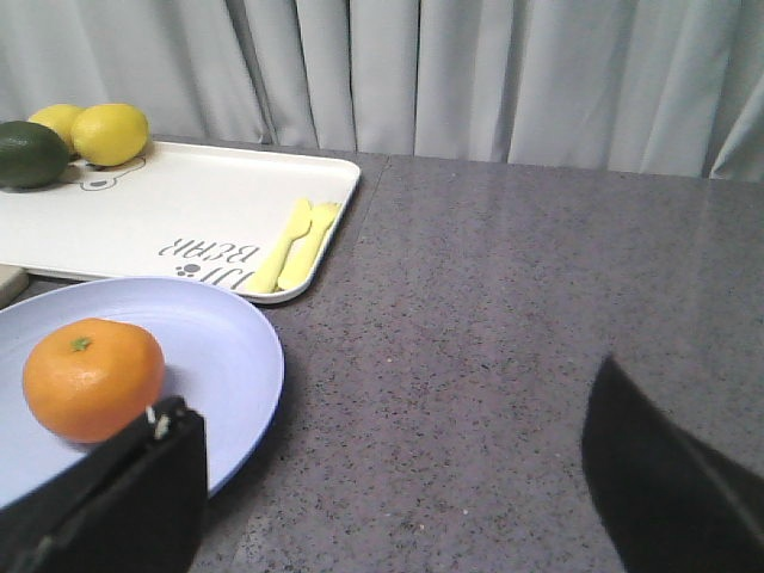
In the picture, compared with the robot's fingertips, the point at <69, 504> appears lower.
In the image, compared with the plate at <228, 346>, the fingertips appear lower.
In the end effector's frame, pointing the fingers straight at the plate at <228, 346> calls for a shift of 11.0 centimeters left and 12.2 centimeters down.
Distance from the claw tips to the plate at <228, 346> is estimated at 31.5 centimeters.
